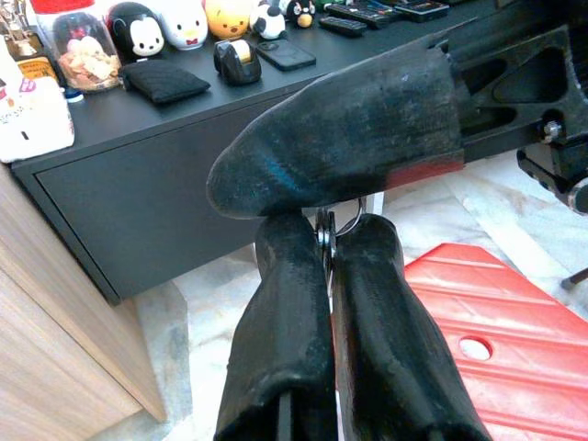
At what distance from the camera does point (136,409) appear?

69.7 centimetres

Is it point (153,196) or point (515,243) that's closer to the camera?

point (153,196)

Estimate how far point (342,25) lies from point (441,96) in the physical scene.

84.3 centimetres

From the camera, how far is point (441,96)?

7.3 centimetres

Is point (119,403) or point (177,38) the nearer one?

point (119,403)

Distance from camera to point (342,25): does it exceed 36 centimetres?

yep

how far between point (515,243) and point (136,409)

103.0 centimetres

